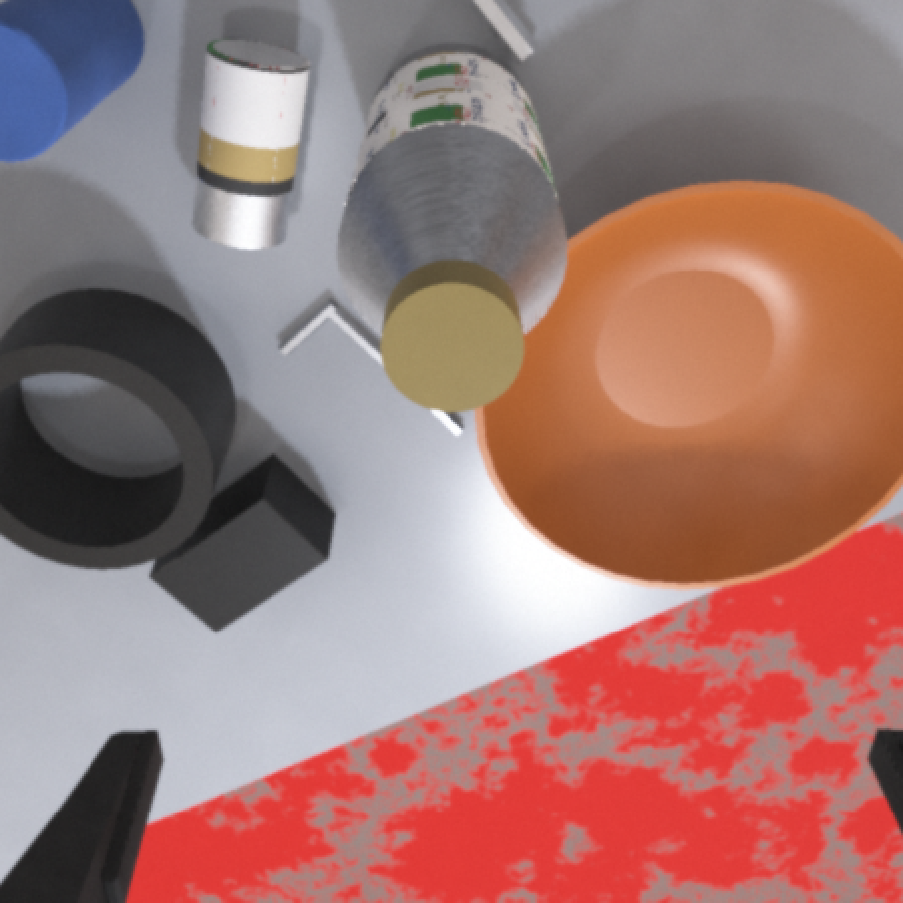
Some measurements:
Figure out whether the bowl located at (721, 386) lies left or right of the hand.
right
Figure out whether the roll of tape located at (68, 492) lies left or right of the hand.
left
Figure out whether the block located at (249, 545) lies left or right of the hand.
left
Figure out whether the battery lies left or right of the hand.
left
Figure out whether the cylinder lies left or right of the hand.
left
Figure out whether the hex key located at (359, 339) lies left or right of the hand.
left
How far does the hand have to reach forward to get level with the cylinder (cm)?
20.4
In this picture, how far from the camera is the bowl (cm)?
40.9
